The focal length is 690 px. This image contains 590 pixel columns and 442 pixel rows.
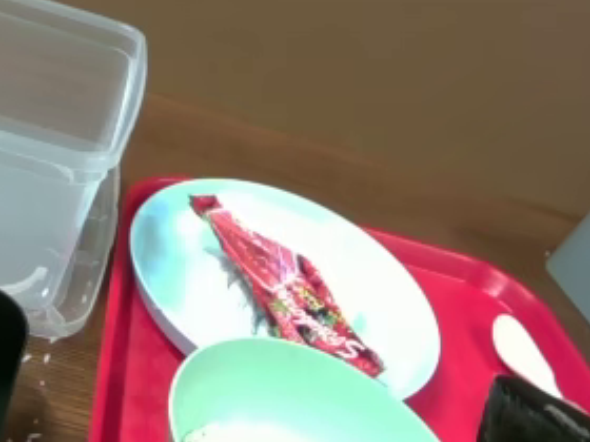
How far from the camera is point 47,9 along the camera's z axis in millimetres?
397

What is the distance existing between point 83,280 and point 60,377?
59 mm

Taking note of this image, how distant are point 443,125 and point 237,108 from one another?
0.189m

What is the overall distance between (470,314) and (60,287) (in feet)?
0.929

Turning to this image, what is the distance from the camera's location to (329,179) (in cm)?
59.3

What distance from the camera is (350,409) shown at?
31.4 centimetres

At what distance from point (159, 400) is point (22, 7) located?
9.91 inches

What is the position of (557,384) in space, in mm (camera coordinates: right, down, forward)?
(154, 98, 461)

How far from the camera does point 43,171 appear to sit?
0.273 meters

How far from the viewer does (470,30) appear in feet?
2.008

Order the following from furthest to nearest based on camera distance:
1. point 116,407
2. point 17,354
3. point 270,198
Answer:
point 270,198 → point 116,407 → point 17,354

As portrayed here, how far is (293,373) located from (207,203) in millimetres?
134

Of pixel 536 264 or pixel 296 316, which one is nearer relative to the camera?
pixel 296 316

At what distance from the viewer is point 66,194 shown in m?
0.284

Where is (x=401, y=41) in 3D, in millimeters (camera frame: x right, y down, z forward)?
(89, -156, 610)

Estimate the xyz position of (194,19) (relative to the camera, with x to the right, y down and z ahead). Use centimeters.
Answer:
(-8.6, -17.3, 57.4)

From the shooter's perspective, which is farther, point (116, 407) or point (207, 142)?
point (207, 142)

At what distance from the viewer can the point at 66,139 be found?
1.499 ft

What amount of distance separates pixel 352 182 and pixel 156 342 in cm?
29.7

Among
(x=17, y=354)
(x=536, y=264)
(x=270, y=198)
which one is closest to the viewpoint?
(x=17, y=354)

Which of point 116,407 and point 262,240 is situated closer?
point 116,407

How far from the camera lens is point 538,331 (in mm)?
504

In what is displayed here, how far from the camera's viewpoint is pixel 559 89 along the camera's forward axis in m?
0.654
